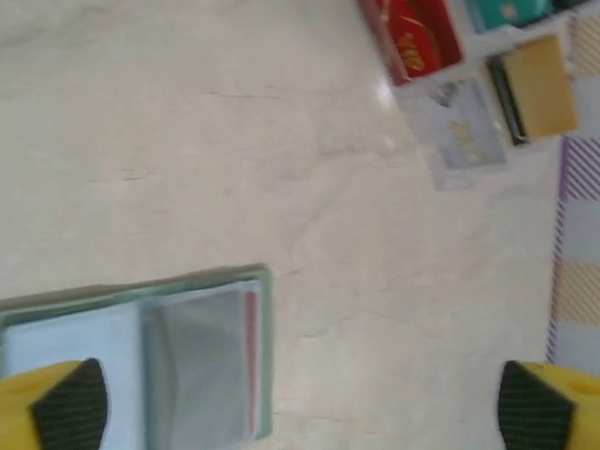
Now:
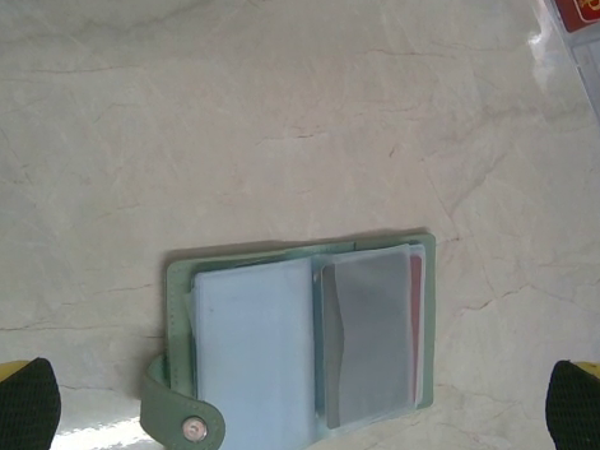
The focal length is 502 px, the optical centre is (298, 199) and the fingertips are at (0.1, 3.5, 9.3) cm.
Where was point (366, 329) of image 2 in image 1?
[201, 368]
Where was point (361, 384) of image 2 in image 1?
[195, 423]
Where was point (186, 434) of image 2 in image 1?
out of view
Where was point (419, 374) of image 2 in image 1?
[257, 405]
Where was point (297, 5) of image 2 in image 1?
[125, 47]
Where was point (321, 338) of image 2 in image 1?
[152, 382]
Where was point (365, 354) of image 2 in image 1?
[200, 393]
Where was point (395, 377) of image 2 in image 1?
[232, 412]
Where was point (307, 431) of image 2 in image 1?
out of view
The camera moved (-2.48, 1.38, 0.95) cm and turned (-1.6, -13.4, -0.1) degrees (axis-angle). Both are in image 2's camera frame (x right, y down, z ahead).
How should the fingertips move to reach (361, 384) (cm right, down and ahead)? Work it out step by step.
In image 1: (195, 423)
Lens distortion: small
With the camera's turn undone = (195, 423) rotated by (1.6, 13.4, 0.1) degrees = (314, 402)
Shift in x = 314 − 361 = -47 px
Pixels from centre = 314 − 298 = 16 px
Depth = (focal length × move right − pixels from centre × move ahead) / shift = (502 × (-2.48) − 16 × 0.95) / (-47) = (-1244.96 − 15.2) / (-47) = -1260.16 / (-47) = 26.8 cm
Right of the camera = (x − centre x) × depth / focal length = (361 − 298) × 26.8 / 502 = 3.4 cm
Down from the camera = (y − centre y) × depth / focal length = (384 − 199) × 26.8 / 502 = 9.9 cm
From the fingertips = (right, down, depth) − fingertips = (3.4, 9.9, 26.8) − (0.1, 3.5, 9.3) = (3.3, 6.4, 17.5) cm
Between the fingers? no
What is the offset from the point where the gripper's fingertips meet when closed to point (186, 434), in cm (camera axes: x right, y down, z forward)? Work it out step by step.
In image 1: out of view, so can't triangulate
Depth by eye ≈ 18.9 cm
Right of the camera = (x − centre x) × depth / focal length = (186 − 298) × 18.9 / 502 = -4.2 cm
Down from the camera = (y − centre y) × depth / focal length = (434 − 199) × 18.9 / 502 = 8.8 cm
From the fingertips = (right, down, depth) − fingertips = (-4.2, 8.8, 18.9) − (0.1, 3.5, 9.3) = (-4.3, 5.3, 9.6) cm
Between the fingers? no
